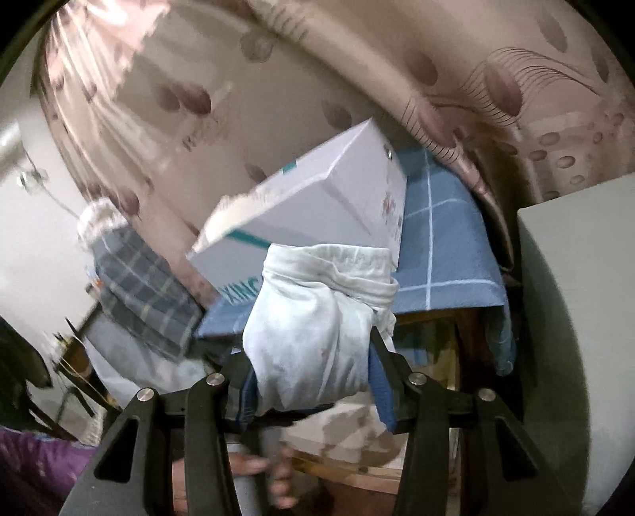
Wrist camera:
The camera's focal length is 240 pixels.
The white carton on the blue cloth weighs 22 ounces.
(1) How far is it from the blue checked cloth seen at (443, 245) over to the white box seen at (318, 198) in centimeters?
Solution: I get 12 cm.
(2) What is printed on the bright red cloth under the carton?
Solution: The cloth is blue, with pale lines.
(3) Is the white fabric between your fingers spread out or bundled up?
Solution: It is bundled up into a compact shape.
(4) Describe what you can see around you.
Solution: You are holding a bundled white cloth between your two dark gripper fingers in a cluttered room. Behind it, a white carton rests on a blue cloth in front of a shiny, leaf-patterned curtain. A plain pale grey surface stands to the right, and more fabric and a person's purple sleeve are visible to the left.
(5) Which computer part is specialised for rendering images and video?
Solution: The graphics processing unit (GPU)
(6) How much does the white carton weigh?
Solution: 22 ounces
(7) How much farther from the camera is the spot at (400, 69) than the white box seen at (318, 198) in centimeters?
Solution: About 10 cm further away.
